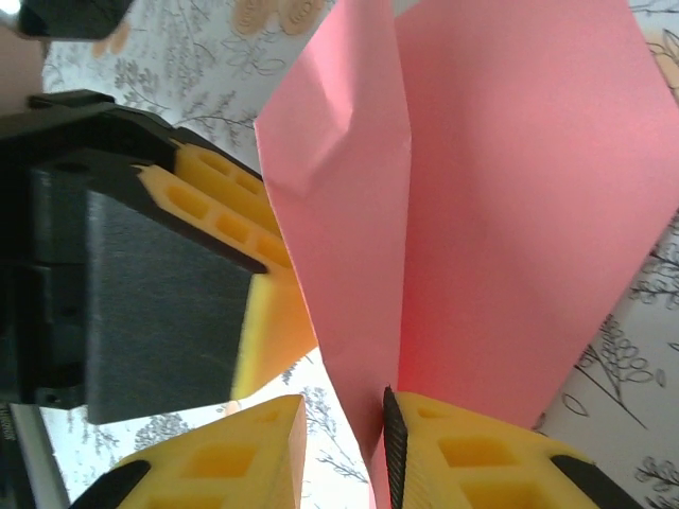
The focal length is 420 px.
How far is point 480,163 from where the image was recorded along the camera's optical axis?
12.8cm

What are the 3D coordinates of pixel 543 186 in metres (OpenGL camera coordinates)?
(0.056, 0.019, -0.115)

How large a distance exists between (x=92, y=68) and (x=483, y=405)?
411 mm

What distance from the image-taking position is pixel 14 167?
79 mm

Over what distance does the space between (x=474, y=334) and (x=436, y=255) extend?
0.090 feet

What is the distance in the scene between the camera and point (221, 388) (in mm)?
98

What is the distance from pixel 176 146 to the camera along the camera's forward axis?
115mm

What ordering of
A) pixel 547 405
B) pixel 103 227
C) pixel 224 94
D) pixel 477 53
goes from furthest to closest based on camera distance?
pixel 224 94 > pixel 477 53 > pixel 547 405 > pixel 103 227

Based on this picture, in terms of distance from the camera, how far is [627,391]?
9.9cm

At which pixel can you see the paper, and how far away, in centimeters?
(509,191), 12.0 centimeters

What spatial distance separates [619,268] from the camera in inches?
4.06

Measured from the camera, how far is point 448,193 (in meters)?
0.13

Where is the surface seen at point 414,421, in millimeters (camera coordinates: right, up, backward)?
(13, -30, -75)

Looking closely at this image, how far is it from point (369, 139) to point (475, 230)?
0.149ft

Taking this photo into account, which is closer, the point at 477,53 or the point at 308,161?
the point at 308,161

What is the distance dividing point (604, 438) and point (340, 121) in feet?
0.33

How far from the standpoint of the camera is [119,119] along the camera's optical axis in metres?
0.11

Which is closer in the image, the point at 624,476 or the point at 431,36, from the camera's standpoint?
the point at 624,476
